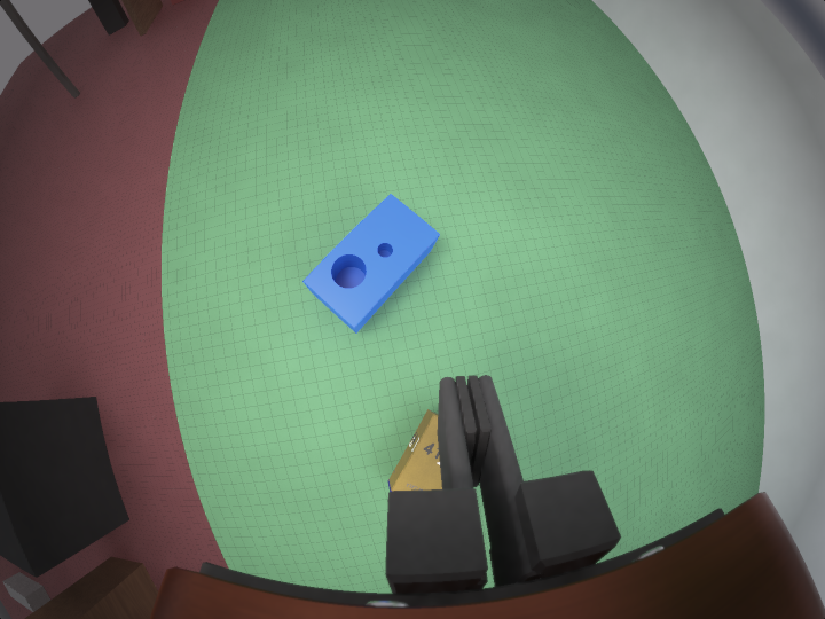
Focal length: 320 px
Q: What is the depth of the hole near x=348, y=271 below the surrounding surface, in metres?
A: About 0.026 meters
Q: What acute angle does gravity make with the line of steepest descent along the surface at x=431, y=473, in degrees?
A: About 90 deg
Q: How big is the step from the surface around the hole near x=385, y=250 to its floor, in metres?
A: About 0.013 meters
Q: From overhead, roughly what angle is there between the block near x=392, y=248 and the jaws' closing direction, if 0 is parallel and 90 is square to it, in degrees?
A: About 48 deg
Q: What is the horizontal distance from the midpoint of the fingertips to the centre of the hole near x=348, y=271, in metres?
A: About 0.076 meters
